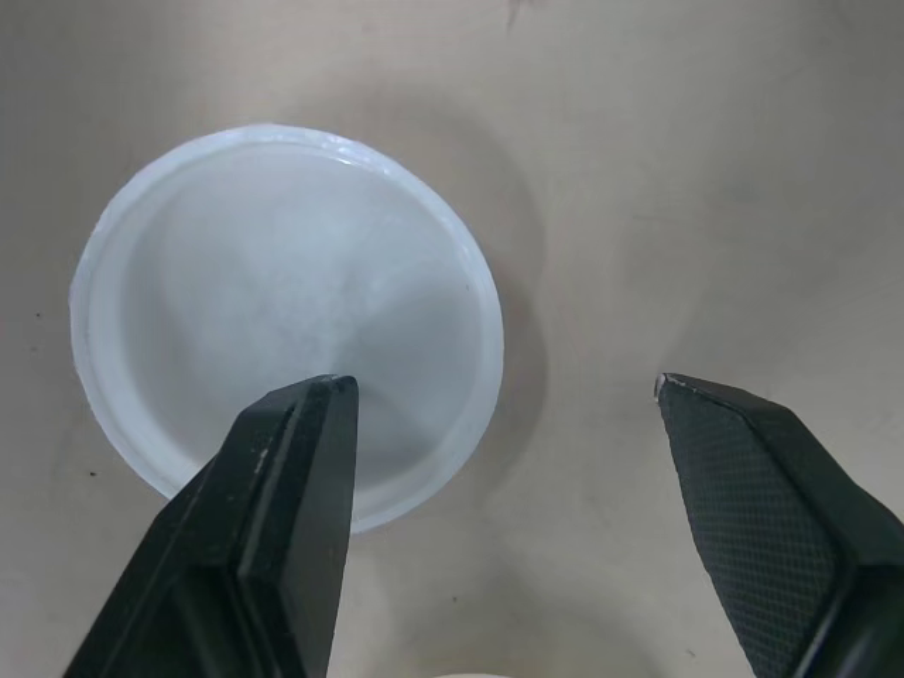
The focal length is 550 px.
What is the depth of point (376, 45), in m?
0.100
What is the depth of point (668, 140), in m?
0.103
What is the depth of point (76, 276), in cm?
8.5
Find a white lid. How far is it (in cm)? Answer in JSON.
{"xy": [284, 297], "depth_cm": 10.1}
